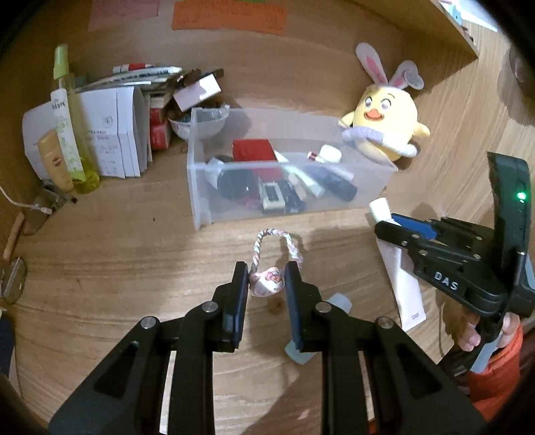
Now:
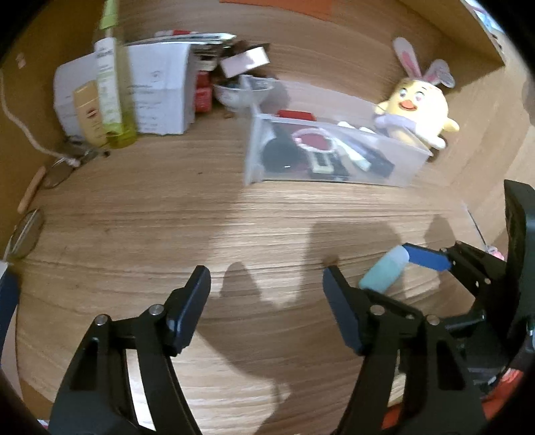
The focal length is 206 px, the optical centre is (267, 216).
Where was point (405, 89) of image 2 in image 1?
[371, 97]
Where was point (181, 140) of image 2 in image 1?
[139, 183]
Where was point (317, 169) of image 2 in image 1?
[267, 204]
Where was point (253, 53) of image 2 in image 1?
[205, 81]
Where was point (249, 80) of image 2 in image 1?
[199, 114]
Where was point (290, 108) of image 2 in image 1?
[247, 136]
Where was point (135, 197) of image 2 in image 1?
[99, 247]
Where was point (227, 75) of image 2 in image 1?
[181, 109]
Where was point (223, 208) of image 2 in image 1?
[174, 257]
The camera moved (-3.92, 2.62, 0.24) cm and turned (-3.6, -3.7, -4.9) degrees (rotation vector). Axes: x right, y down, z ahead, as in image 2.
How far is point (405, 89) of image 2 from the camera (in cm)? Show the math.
Same point in image 1: (371, 97)
Lens distortion: too large to triangulate
Depth by eye ~ 30.1 cm
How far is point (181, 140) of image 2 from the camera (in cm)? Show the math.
Same point in image 1: (139, 183)
Lens distortion: too large to triangulate
Depth by eye ~ 24.3 cm
